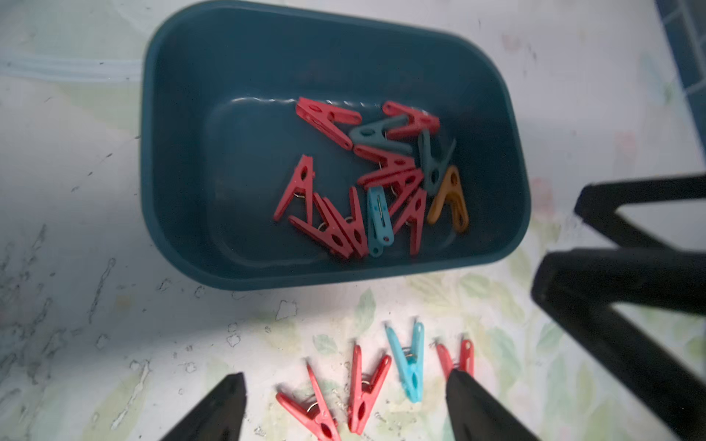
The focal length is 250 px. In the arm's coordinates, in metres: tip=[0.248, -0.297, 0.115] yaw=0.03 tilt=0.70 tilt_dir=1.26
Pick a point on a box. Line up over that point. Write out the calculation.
Box: at (180, 160)
Going straight down, the gripper lands at: (310, 329)
Offset right in the picture ≈ -0.090 m
Offset up in the picture ≈ 0.107 m
Picture right, in the arm's axes = (cos(yaw), sin(yaw)) = (cos(0.03), sin(0.03)) = (1.000, 0.030)
Picture up, in the arm's axes = (-sin(yaw), cos(yaw)) = (-0.030, 1.000)
Move = offset right * picture right + offset up * picture up = -0.090 * (1.000, 0.030) + 0.107 * (-0.030, 1.000) = (-0.093, 0.104) m
Goal = tip + move = (0.248, -0.297) + (-0.093, 0.104) = (0.155, -0.193) m
Length of the move = sqrt((-0.093)^2 + 0.104^2) = 0.140 m
Lined up before moving (within 0.02 m)? 0.140 >= 0.02, so no
